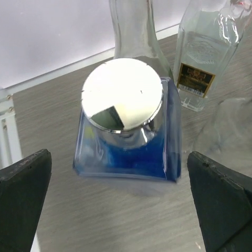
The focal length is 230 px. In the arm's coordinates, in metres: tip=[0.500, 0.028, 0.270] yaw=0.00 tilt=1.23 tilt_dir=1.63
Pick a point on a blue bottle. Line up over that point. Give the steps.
Blue bottle: pixel (130, 157)
Where the gripper would land: (118, 154)
Gap right in the picture ≈ 0.008 m
Gap up in the picture ≈ -0.002 m
Picture right, in the arm's axes = (cos(yaw), sin(yaw)) = (cos(0.00), sin(0.00)) = (1.000, 0.000)
Picture up, in the arm's axes = (-sin(yaw), cos(yaw)) = (0.000, 1.000)
Move = gap right × picture right + gap up × picture up = 0.008 × (1.000, 0.000) + (-0.002) × (0.000, 1.000) = (0.008, -0.002) m
Goal = tip + move = (0.500, 0.028) + (0.008, -0.002) = (0.508, 0.026) m
Length of the move = √(0.008² + (-0.002)²) = 0.008 m
Lined up already (within 0.02 m)? 0.008 < 0.02, so yes
